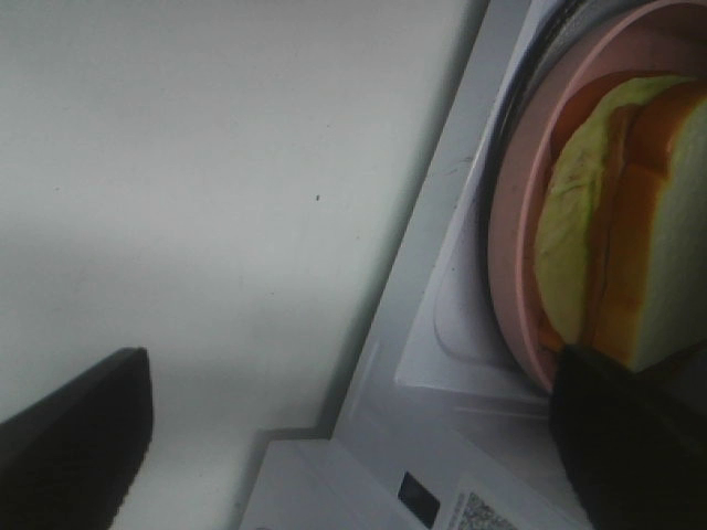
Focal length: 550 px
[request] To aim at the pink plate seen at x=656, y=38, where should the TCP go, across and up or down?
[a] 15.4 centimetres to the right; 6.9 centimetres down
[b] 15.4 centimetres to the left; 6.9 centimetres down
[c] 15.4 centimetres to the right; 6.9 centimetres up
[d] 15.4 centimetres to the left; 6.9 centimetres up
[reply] [c] 15.4 centimetres to the right; 6.9 centimetres up
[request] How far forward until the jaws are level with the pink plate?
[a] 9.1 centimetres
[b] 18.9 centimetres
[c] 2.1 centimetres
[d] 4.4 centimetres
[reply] [b] 18.9 centimetres
